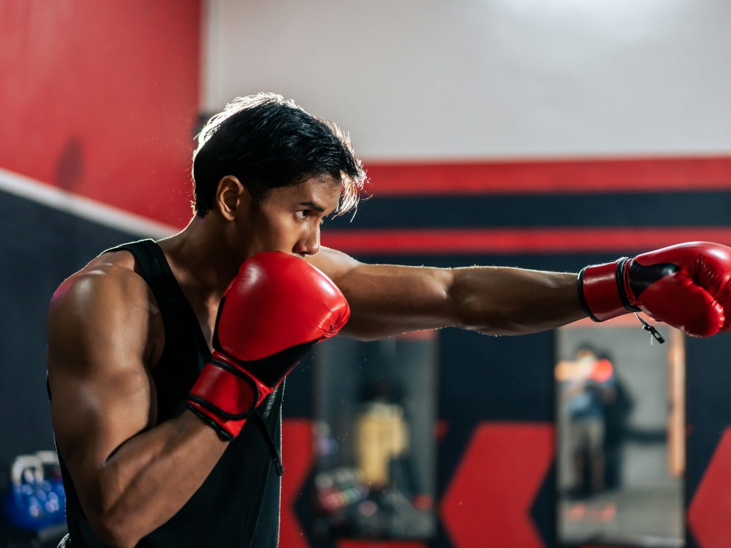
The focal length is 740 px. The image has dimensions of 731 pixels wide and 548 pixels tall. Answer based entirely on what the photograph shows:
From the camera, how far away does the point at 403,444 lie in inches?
170

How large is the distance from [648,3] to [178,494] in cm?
439

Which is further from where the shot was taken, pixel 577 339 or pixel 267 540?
pixel 577 339

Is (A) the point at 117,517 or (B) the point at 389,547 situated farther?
(B) the point at 389,547

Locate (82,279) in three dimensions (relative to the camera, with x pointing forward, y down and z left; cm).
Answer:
(132, 1, 50)

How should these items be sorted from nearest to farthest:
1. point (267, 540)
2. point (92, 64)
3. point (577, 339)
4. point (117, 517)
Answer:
point (117, 517), point (267, 540), point (92, 64), point (577, 339)

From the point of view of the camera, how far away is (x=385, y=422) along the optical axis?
171 inches

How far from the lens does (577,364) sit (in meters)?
4.21

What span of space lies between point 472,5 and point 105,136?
8.01ft

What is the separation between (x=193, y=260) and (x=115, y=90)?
2618mm

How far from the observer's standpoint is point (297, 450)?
4.50 metres

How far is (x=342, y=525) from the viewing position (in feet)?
14.3

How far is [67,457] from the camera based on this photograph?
1.20 metres

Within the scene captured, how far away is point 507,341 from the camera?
4366 millimetres

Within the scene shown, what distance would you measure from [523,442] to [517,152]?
5.70 feet

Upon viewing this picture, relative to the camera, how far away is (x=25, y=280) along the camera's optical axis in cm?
312

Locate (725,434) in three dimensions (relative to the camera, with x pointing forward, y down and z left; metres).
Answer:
(4.12, 0.89, -1.99)

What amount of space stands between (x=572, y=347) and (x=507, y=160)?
1.20 metres

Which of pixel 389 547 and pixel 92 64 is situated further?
pixel 389 547

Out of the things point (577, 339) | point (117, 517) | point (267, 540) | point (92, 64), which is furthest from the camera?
point (577, 339)

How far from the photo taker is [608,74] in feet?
14.8

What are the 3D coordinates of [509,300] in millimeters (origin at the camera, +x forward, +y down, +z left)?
(1695, 61, -328)

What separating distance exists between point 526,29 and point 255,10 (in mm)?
1787
